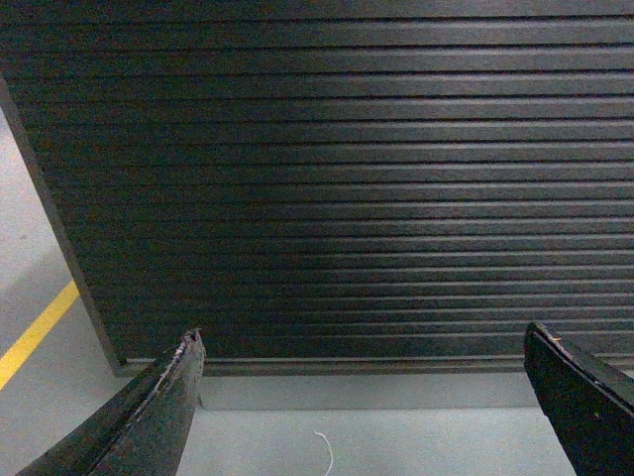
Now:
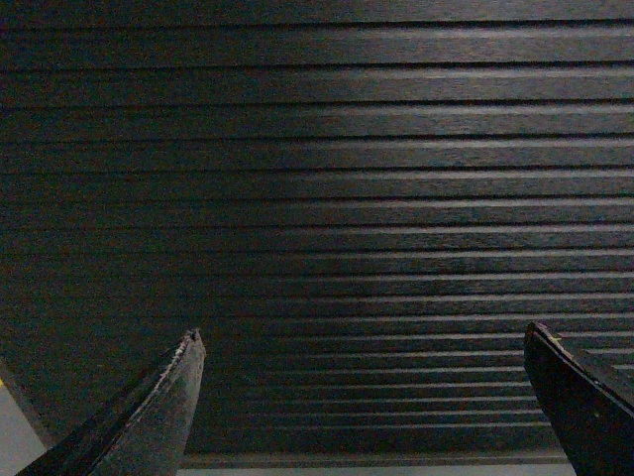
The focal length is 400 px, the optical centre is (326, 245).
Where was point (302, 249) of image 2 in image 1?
[306, 181]
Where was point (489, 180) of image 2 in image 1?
[432, 130]
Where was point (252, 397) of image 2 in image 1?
[268, 304]
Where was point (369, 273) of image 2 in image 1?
[353, 199]
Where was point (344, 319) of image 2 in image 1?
[336, 237]
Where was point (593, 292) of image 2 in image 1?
[514, 215]
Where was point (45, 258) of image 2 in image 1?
[125, 189]
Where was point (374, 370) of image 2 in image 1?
[359, 280]
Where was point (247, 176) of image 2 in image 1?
[269, 127]
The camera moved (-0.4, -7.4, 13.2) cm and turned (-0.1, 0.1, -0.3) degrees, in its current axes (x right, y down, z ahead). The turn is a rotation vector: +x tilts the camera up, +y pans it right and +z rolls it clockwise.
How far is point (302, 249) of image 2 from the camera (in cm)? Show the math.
In image 1: (306, 181)
Lens distortion: small
Corrected for the turn = (306, 181) rotated by (0.1, -0.1, 0.3) degrees = (306, 180)
Disparity in y = 180 - 249 = -69 px
Pixels from centre = 180 - 245 = -65 px
Depth = (focal length × move down - pixels from centre × move ahead) / disparity = (400 × (-7.4) - (-65) × 13.2) / (-69) = (-2960 - (-858)) / (-69) = -2102 / (-69) = 30.5 cm
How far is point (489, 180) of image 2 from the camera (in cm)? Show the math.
In image 1: (432, 130)
Lens distortion: small
Corrected for the turn = (432, 130) rotated by (0.1, -0.1, 0.3) degrees = (432, 130)
Disparity in x = 432 - 489 = -57 px
Pixels from centre = 432 - 326 = 106 px
Depth = (focal length × move right - pixels from centre × move ahead) / disparity = (400 × (-0.4) - 106 × 13.2) / (-57) = (-160 - 1399.2) / (-57) = -1559.2 / (-57) = 27.4 cm
